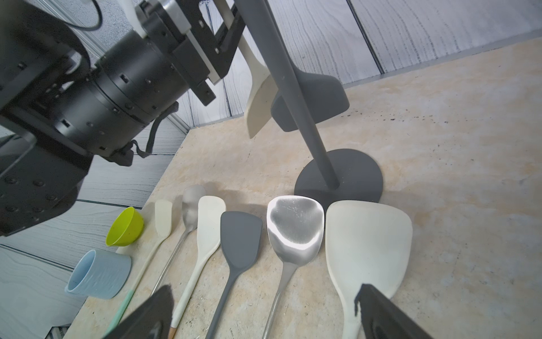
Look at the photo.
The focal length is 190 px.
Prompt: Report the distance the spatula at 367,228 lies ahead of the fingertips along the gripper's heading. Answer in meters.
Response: About 0.108 m along the axis.

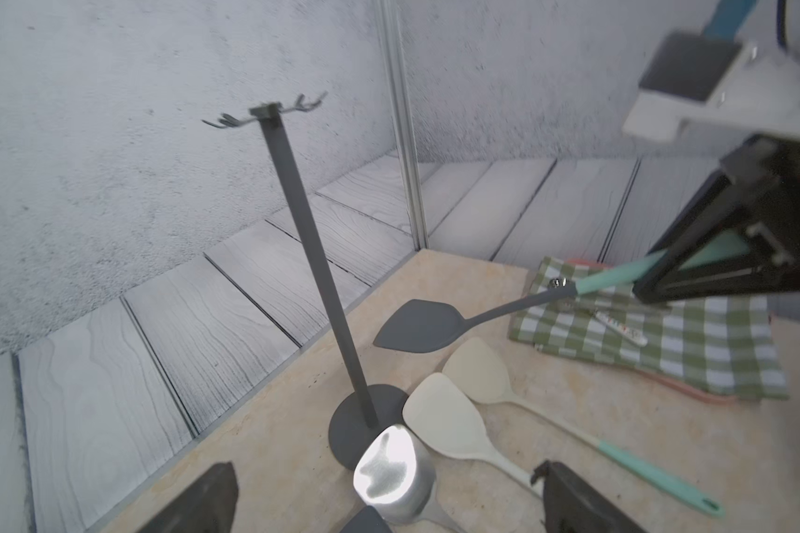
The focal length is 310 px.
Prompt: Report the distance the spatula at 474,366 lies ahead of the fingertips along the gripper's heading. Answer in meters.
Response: About 0.328 m along the axis.

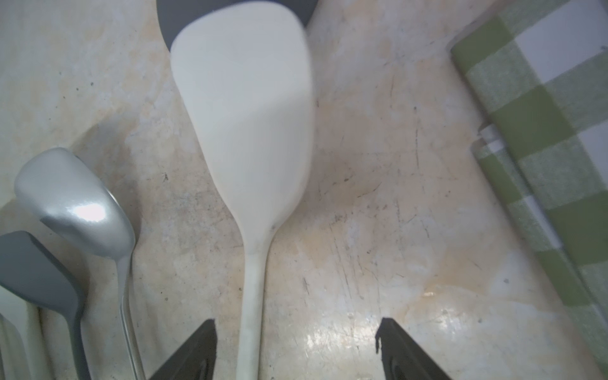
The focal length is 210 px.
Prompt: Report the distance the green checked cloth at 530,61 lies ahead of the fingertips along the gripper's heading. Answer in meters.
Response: About 0.052 m along the axis.

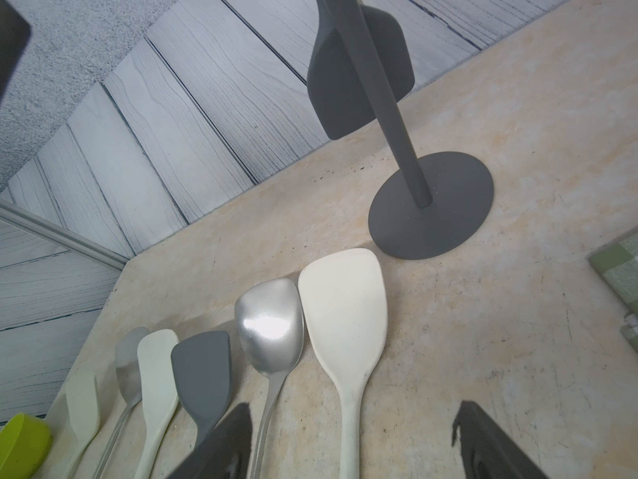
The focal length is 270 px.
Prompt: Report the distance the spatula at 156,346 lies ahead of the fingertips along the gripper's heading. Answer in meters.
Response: About 0.196 m along the axis.

